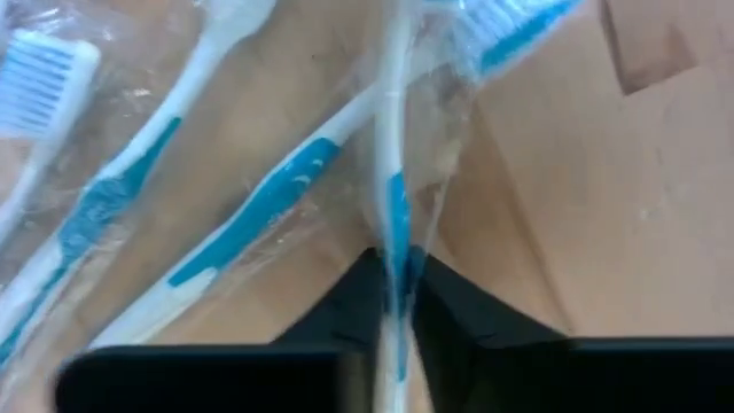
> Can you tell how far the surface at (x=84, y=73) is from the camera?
Around 10.0 cm
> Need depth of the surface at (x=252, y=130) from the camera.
Around 10.2 cm
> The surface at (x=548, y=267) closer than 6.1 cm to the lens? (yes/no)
No
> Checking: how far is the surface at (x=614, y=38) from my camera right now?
Around 9.0 cm
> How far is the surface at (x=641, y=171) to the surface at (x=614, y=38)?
Around 3.6 cm
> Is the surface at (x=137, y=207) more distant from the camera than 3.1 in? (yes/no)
Yes
